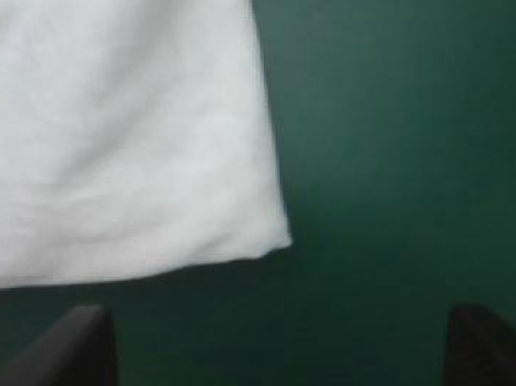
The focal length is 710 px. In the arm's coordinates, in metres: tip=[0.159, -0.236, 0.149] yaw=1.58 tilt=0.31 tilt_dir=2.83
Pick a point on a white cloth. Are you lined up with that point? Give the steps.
White cloth: pixel (45, 110)
Where the gripper would land: (254, 264)
Gap right in the picture ≈ -0.052 m
Gap up in the picture ≈ 0.044 m
Picture right, in the arm's axes = (cos(yaw), sin(yaw)) = (cos(1.58), sin(1.58)) = (-0.009, 1.000)
Picture up, in the arm's axes = (-sin(yaw), cos(yaw)) = (-1.000, -0.009)
Move = gap right × picture right + gap up × picture up = -0.052 × (-0.009, 1.000) + 0.044 × (-1.000, -0.009) = (-0.044, -0.052) m
Target = tip + move = (0.159, -0.236) + (-0.044, -0.052) = (0.115, -0.288) m
Length of the move = √((-0.044)² + (-0.052)²) = 0.068 m
Lined up (within 0.02 m)? 0.068 ≥ 0.02, so no
